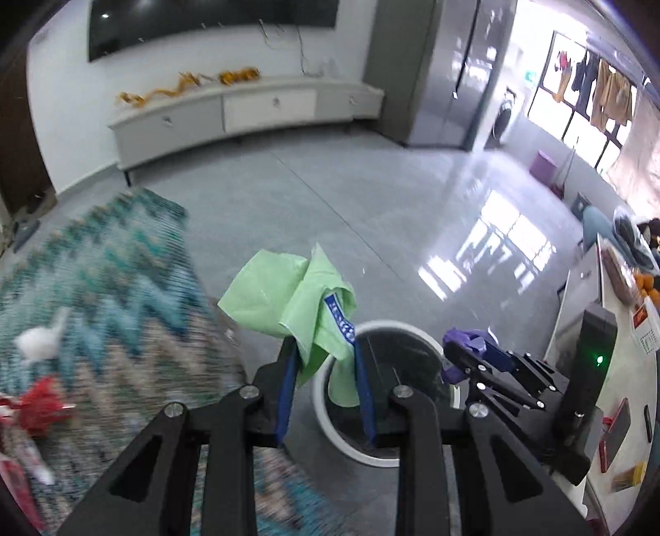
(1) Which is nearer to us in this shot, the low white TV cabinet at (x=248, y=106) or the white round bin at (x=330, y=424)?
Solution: the white round bin
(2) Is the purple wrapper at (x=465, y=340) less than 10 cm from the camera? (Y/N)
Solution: N
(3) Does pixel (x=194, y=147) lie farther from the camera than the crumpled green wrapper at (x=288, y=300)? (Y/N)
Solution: Y
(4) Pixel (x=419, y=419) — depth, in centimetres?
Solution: 6 cm
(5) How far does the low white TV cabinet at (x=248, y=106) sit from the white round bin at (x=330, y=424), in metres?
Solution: 1.50 m
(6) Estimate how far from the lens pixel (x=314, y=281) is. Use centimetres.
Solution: 14 cm
